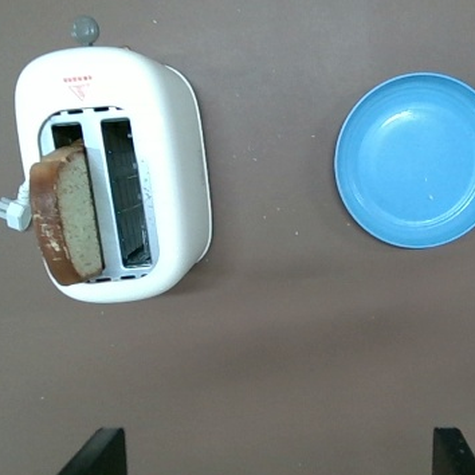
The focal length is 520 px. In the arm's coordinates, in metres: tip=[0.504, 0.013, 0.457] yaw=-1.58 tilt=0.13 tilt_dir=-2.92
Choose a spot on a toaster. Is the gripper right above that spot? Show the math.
Toaster: at (102, 95)
Spot straight below the gripper: (293, 209)
Gap right in the image ≈ -0.155 m
Gap up in the image ≈ 0.126 m
Image right, in the arm's axes = (cos(yaw), sin(yaw)) = (cos(-1.58), sin(-1.58)) = (-0.009, -1.000)
Image up, in the arm's axes = (-sin(yaw), cos(yaw)) = (1.000, -0.009)
Move = gap right · image right + gap up · image up = -0.155 · (-0.009, -1.000) + 0.126 · (1.000, -0.009) = (0.127, 0.154) m
New position = tip + move = (0.504, 0.013) + (0.127, 0.154) = (0.631, 0.167) m
Distance to move = √(0.127² + 0.154²) = 0.200 m
Lined up (within 0.02 m)? 0.200 ≥ 0.02, so no
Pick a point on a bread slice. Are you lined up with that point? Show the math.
Bread slice: at (61, 188)
Spot straight below the gripper: (293, 209)
Gap right in the image ≈ -0.172 m
Gap up in the image ≈ 0.054 m
Image right, in the arm's axes = (cos(yaw), sin(yaw)) = (cos(-1.58), sin(-1.58)) = (-0.009, -1.000)
Image up, in the arm's axes = (-sin(yaw), cos(yaw)) = (1.000, -0.009)
Move = gap right · image right + gap up · image up = -0.172 · (-0.009, -1.000) + 0.054 · (1.000, -0.009) = (0.056, 0.172) m
New position = tip + move = (0.504, 0.013) + (0.056, 0.172) = (0.560, 0.185) m
Distance to move = √(0.056² + 0.172²) = 0.181 m
Lined up (within 0.02 m)? 0.181 ≥ 0.02, so no
